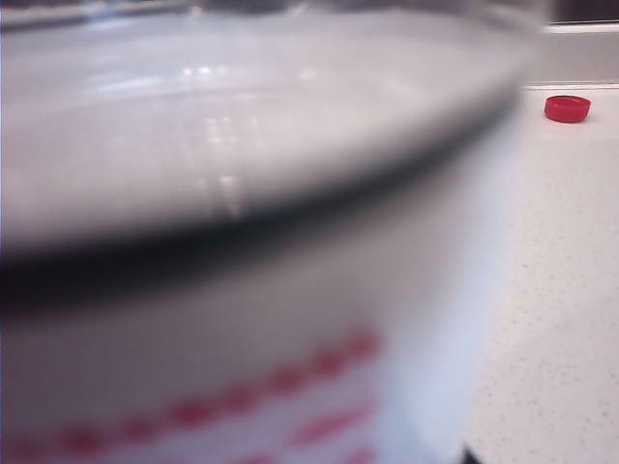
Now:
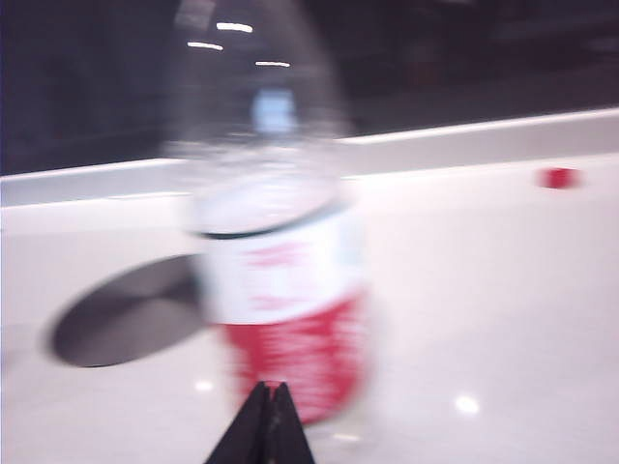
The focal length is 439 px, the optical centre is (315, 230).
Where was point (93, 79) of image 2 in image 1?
out of view
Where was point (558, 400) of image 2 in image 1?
out of view
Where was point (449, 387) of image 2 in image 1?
out of view
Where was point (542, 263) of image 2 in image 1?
[598, 232]
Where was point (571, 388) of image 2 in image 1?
out of view
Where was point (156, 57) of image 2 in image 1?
out of view
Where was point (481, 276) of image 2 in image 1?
[517, 251]
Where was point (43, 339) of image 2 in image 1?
out of view
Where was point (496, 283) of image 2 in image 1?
[544, 264]
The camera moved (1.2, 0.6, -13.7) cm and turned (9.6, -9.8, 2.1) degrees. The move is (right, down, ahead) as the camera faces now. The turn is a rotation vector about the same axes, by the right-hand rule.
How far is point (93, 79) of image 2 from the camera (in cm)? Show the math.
In image 1: out of view, so can't triangulate
Estimated depth ≈ 66.5 cm
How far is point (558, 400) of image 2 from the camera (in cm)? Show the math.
In image 1: out of view, so can't triangulate
Estimated depth ≈ 21.9 cm
